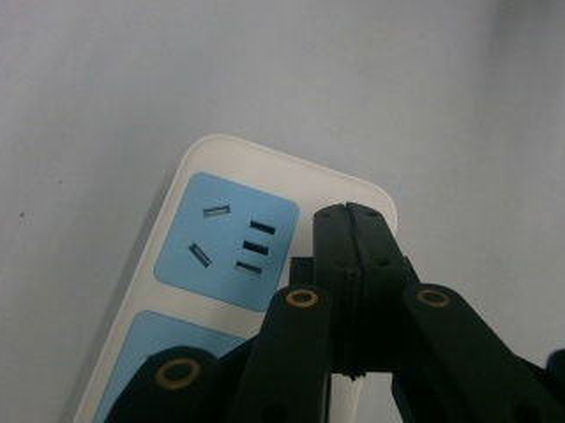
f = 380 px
farther from viewpoint the blue socket panel located at (226,242) vs the surface at (9,108): surface at (9,108)
the surface at (339,96) z-depth (centimeters): 16.4
depth to the surface at (230,288) (centimeters): 11.1
depth of the surface at (414,295) (centimeters): 6.8
the surface at (9,108)–the blue socket panel located at (226,242) distance (centimeters): 10.4
